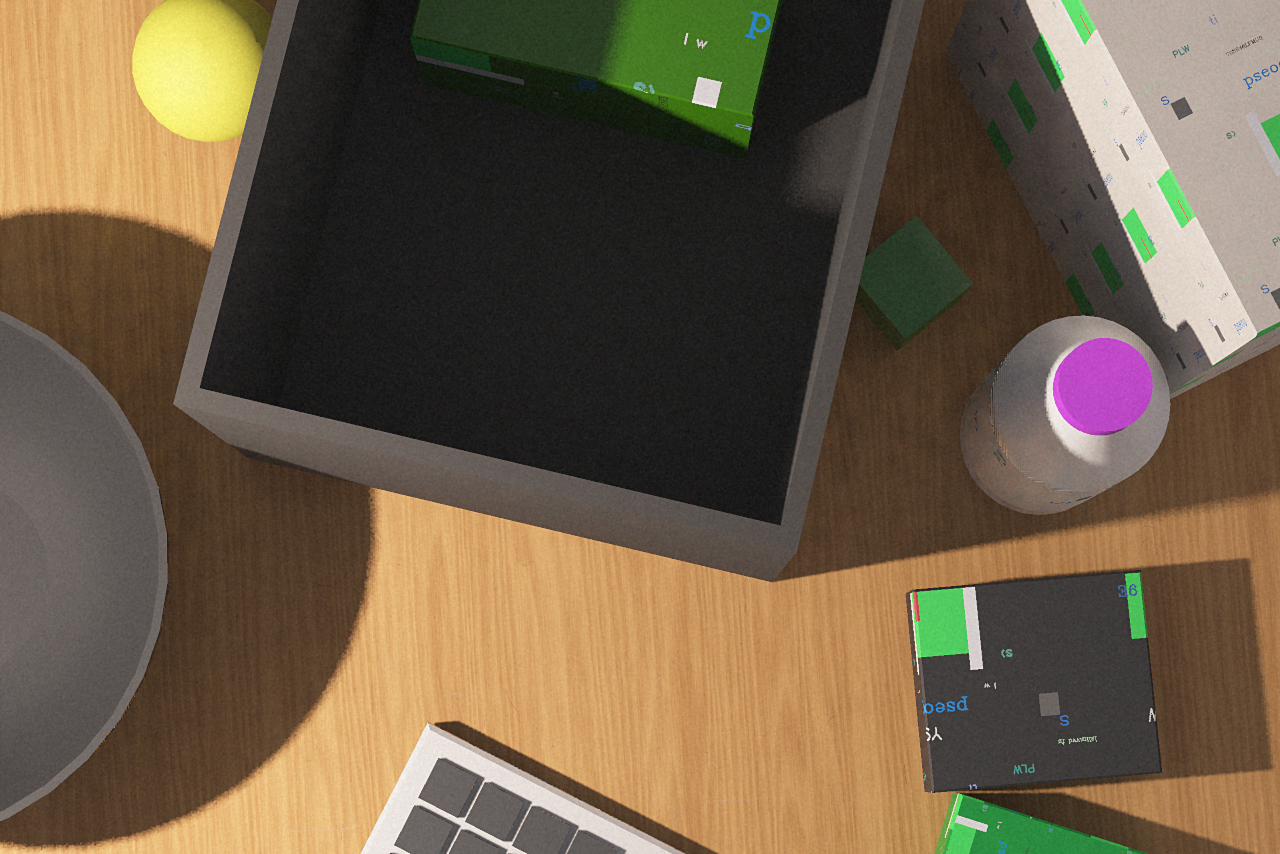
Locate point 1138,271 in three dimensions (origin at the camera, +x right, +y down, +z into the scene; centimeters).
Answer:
(16.6, -5.2, 95.1)

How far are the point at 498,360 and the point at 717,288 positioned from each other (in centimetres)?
8.6

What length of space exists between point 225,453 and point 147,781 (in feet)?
0.41

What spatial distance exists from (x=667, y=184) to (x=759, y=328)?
6.4 centimetres

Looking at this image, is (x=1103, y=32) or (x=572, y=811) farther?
(x=572, y=811)

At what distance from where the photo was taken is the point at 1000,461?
982 millimetres

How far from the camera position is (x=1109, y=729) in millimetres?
1019

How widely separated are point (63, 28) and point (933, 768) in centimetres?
42.7

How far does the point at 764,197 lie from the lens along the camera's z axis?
106.7cm

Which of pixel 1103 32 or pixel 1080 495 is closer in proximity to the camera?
pixel 1103 32

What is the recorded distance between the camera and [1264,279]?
2.798ft

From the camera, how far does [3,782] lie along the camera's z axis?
3.302 ft

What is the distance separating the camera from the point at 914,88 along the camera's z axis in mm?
1074

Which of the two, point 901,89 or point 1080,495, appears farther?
point 1080,495

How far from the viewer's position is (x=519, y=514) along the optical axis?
1.01m

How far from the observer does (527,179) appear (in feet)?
3.50

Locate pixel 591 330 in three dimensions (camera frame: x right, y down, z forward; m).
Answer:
(-0.018, -0.036, 1.061)
